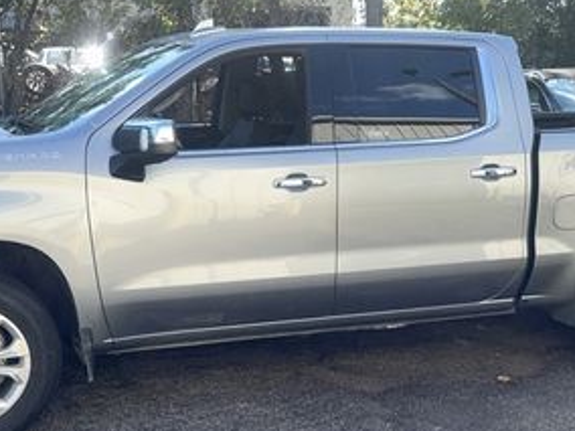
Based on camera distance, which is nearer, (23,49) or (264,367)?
(264,367)

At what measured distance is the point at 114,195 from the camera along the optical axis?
428 centimetres

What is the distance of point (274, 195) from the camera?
14.8 feet

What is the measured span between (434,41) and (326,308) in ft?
5.01

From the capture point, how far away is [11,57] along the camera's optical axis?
18594mm

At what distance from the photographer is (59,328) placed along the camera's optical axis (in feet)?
14.9

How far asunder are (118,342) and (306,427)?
101cm

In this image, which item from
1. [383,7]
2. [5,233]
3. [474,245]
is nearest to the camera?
[5,233]

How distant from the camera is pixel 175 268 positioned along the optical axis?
441 centimetres

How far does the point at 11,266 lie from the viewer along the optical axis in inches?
174

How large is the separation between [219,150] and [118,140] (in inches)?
20.5

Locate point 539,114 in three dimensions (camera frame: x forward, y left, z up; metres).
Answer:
(5.61, -1.50, 0.60)

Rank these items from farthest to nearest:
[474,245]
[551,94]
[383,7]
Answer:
[383,7]
[551,94]
[474,245]

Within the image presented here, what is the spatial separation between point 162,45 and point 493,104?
1788mm

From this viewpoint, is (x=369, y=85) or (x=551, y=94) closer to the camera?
(x=369, y=85)

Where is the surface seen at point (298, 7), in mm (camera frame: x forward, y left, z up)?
(18805, -218, 4114)

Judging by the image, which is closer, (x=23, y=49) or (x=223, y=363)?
(x=223, y=363)

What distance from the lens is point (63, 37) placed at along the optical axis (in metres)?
19.4

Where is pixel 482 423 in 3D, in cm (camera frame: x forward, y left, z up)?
(462, -97, -104)

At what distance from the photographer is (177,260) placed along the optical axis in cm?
441

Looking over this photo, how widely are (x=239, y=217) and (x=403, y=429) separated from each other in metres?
1.31

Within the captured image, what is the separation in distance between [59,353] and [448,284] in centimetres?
202

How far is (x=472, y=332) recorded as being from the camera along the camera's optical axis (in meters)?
6.10
